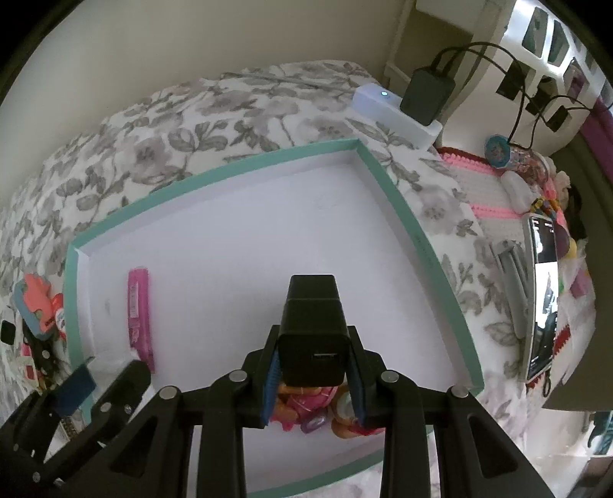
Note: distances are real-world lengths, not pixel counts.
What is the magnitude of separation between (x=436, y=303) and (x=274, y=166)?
0.170 metres

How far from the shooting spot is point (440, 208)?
0.670ft

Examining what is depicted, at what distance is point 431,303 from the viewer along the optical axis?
16.5 cm

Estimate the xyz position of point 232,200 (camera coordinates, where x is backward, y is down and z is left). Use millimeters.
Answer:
(-182, -57, 65)

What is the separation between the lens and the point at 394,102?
221mm

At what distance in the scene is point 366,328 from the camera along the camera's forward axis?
6.19 inches

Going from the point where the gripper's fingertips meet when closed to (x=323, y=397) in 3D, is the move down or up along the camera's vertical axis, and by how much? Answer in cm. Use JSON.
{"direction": "down", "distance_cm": 3.4}

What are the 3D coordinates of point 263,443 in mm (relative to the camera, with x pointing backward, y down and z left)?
(-124, 116, 31)

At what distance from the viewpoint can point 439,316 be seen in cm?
16.0

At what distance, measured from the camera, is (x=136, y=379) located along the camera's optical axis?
9.5 centimetres

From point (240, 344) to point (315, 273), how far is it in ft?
0.236

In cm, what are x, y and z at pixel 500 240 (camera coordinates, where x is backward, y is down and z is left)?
(-21.3, -3.4, -22.6)

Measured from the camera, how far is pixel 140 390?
0.308 feet

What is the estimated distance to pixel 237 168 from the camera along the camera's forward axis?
0.169 m

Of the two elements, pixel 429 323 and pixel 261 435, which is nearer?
pixel 261 435

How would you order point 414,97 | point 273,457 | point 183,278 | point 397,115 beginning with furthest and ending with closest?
1. point 397,115
2. point 414,97
3. point 183,278
4. point 273,457

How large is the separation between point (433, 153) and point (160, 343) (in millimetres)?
338

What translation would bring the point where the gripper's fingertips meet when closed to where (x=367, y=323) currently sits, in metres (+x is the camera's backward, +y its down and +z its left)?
(-0.029, 0.001, -0.039)

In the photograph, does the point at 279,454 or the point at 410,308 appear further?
the point at 410,308

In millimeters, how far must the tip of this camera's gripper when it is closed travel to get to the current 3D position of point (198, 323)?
82

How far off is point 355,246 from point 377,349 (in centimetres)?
7.9

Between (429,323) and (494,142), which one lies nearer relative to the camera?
(429,323)

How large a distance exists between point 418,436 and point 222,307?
14.1 cm

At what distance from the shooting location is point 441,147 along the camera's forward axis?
0.248 meters

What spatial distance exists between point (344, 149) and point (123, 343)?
24.8cm

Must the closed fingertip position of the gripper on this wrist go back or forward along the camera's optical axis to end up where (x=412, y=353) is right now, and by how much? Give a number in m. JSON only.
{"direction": "forward", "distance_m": 0.024}

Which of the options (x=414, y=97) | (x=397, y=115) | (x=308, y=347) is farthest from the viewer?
(x=397, y=115)
